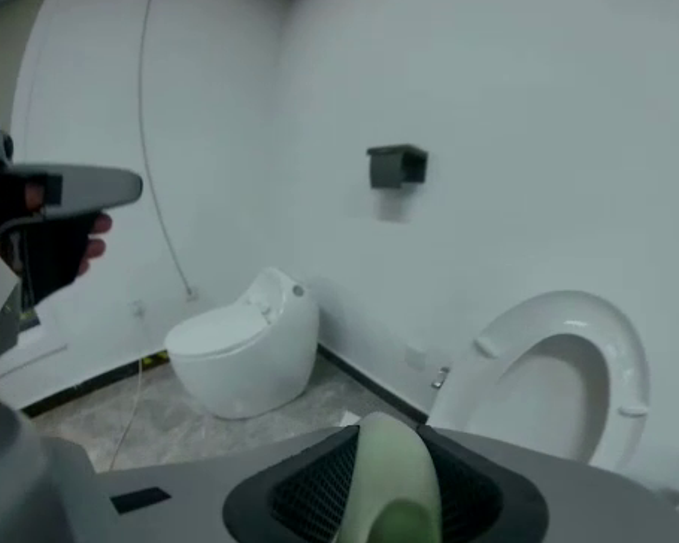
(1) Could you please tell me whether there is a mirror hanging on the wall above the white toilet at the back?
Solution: No, there is no mirror on the wall above that toilet.
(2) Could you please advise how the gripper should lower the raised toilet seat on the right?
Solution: Hold it near its free upper edge and guide it down slowly around its hinge so that it doesn't slam.
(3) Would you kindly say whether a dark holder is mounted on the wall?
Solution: Yes, a dark grey holder is mounted on the white wall.
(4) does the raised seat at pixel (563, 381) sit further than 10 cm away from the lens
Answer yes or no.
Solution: Yes
